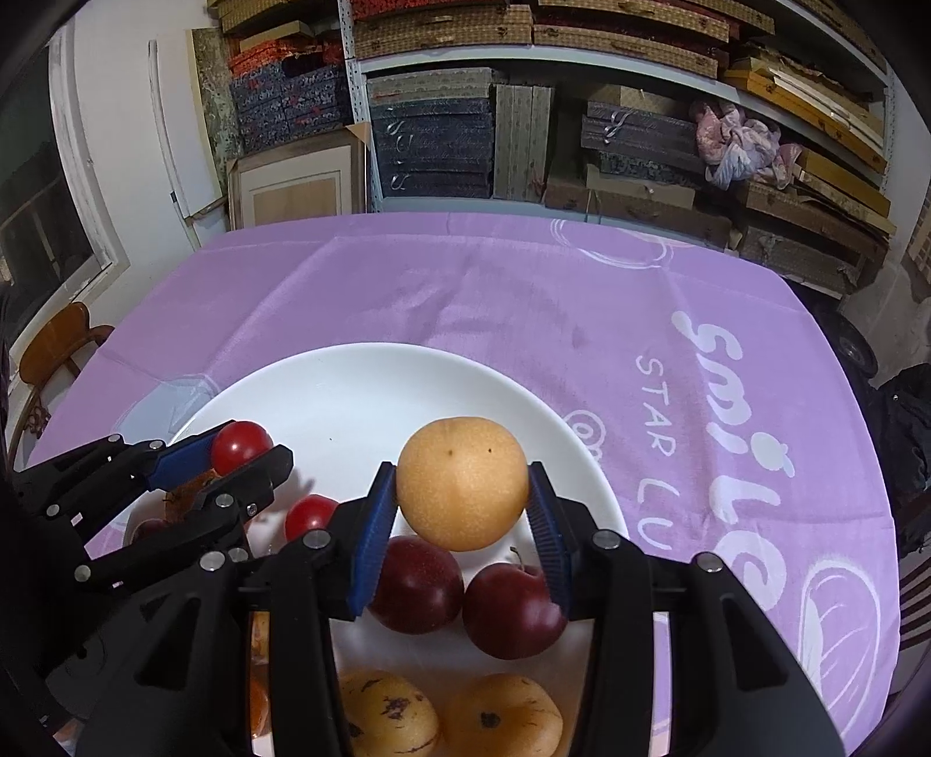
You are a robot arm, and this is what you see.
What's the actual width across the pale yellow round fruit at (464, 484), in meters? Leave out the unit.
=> 0.043
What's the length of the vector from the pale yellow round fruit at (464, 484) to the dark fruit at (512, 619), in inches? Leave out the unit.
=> 2.1
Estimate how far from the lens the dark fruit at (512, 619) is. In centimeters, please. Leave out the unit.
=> 10.1
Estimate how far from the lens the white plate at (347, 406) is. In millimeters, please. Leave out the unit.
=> 204
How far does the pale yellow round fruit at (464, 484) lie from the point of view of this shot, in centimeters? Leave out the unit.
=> 10.4
